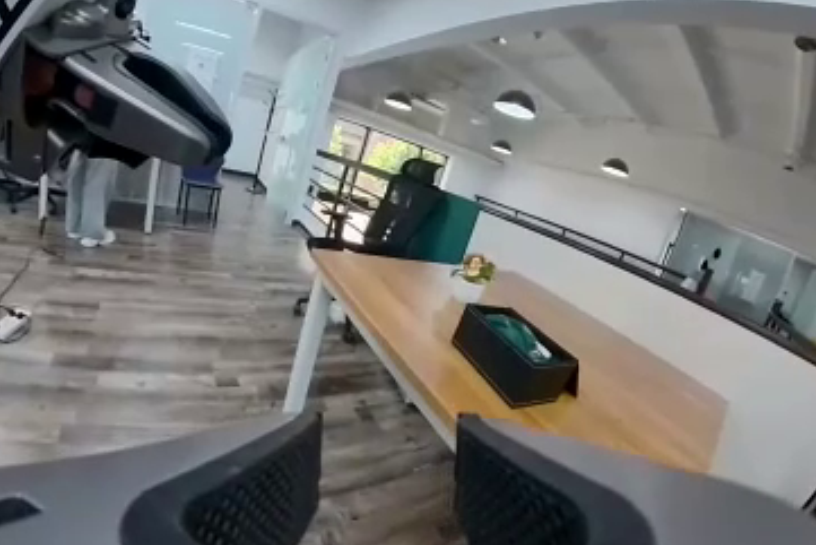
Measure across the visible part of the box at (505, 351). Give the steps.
Actual span ≈ 23.4 cm
Endpoints: (461, 316), (558, 394)
Span in pixels = sqrt((558 - 461)^2 + (394 - 316)^2) = 124 px
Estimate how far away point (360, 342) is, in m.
2.04
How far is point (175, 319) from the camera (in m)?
1.64
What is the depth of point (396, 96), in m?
6.15
